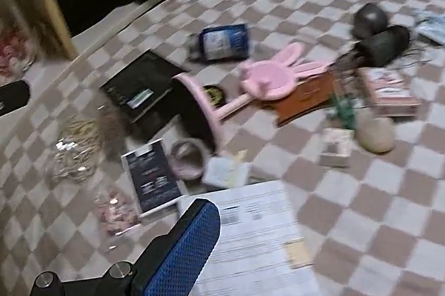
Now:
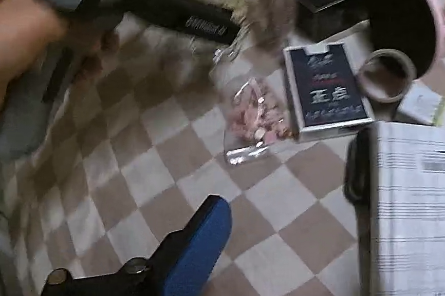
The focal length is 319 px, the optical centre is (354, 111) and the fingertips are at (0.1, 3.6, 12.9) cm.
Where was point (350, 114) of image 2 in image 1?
[169, 195]
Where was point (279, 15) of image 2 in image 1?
[108, 133]
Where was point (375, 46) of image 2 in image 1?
[188, 133]
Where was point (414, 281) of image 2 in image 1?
out of view
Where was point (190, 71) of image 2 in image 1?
[68, 189]
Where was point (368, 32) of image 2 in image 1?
[182, 122]
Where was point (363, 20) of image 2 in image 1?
[176, 114]
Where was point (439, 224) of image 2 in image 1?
[236, 263]
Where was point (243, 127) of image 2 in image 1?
[106, 223]
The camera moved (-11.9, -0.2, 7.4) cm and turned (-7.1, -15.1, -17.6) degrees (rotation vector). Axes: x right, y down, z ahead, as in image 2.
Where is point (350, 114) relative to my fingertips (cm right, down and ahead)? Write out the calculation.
In image 1: (169, 195)
Lens distortion: too large to triangulate
Depth by eye ≈ 25.2 cm
Right of the camera = (x - centre x) * depth / focal length = (350 - 354) * 25.2 / 319 = -0.3 cm
Down from the camera = (y - centre y) * depth / focal length = (114 - 111) * 25.2 / 319 = 0.2 cm
Offset = (right, down, depth) - fingertips = (-0.3, 0.2, 25.2) - (0.1, 3.6, 12.9) = (-0.4, -3.4, 12.3) cm
Between the fingers? no
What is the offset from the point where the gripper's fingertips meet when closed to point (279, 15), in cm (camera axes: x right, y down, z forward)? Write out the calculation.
In image 1: (108, 133)
Lens distortion: too large to triangulate
Depth by eye ≈ 26.5 cm
Right of the camera ≈ -6.6 cm
Down from the camera ≈ -8.5 cm
Offset = (right, down, depth) - fingertips = (-6.6, -8.5, 26.5) - (0.1, 3.6, 12.9) = (-6.7, -12.1, 13.6) cm
Between the fingers? no
